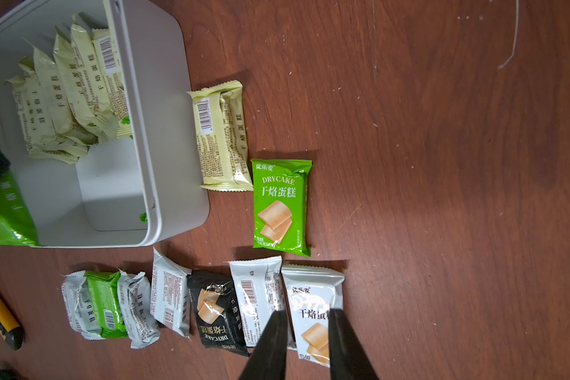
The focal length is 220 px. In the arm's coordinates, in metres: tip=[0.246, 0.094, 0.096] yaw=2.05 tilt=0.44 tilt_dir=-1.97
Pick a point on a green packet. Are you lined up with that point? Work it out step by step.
Green packet: pixel (280, 204)
Going straight down, the gripper lands at: (345, 251)
Offset right in the image ≈ -0.049 m
Offset up in the image ≈ 0.034 m
Image right, in the arm's axes = (cos(yaw), sin(yaw)) = (cos(2.05), sin(2.05)) = (-0.461, 0.887)
Image up, in the arm's axes = (-sin(yaw), cos(yaw)) = (-0.887, -0.461)
Move = offset right × image right + offset up × image up = -0.049 × (-0.461, 0.887) + 0.034 × (-0.887, -0.461) = (-0.008, -0.059) m
Goal = tip + move = (0.246, 0.094) + (-0.008, -0.059) = (0.238, 0.035) m
Length of the move = √((-0.008)² + (-0.059)²) = 0.060 m
Lined up (within 0.02 m)? 0.060 ≥ 0.02, so no
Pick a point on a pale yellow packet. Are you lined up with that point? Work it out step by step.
Pale yellow packet: pixel (222, 139)
Going straight down, the gripper lands at: (345, 251)
Offset right in the image ≈ -0.096 m
Offset up in the image ≈ 0.082 m
Image right, in the arm's axes = (cos(yaw), sin(yaw)) = (cos(2.05), sin(2.05)) = (-0.461, 0.887)
Image up, in the arm's axes = (-sin(yaw), cos(yaw)) = (-0.887, -0.461)
Move = offset right × image right + offset up × image up = -0.096 × (-0.461, 0.887) + 0.082 × (-0.887, -0.461) = (-0.028, -0.123) m
Goal = tip + move = (0.246, 0.094) + (-0.028, -0.123) = (0.218, -0.029) m
Length of the move = √((-0.028)² + (-0.123)²) = 0.126 m
Lined up (within 0.02 m)? 0.126 ≥ 0.02, so no
